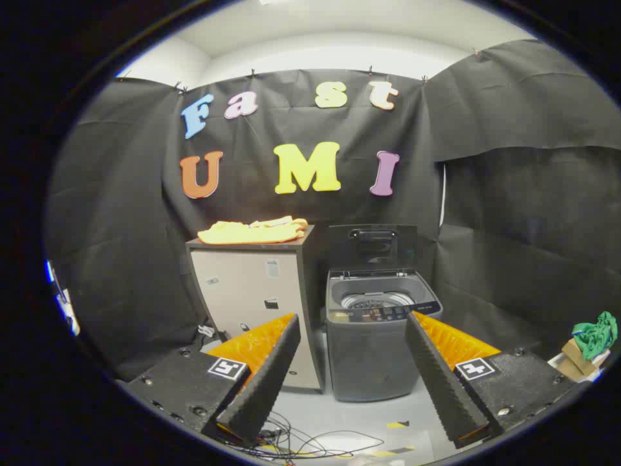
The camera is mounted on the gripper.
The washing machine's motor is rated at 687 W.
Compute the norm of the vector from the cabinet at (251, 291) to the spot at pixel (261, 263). 11.3 centimeters.
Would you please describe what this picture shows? A fisheye view past two gripper jaws shows a cabinet with an orange cloth on top beside an open top-loading washing machine, in front of black curtains with colourful letters reading "Fast UMI".
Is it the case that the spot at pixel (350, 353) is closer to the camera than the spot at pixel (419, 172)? Yes.
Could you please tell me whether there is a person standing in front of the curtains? No, nobody is standing there.
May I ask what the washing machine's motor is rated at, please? 687 W
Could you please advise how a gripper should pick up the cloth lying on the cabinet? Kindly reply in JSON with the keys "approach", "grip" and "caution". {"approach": "from above, with the jaws open", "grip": "pinch a raised fold of the fabric and close gently", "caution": "lift slowly so the cloth does not slip or snag"}
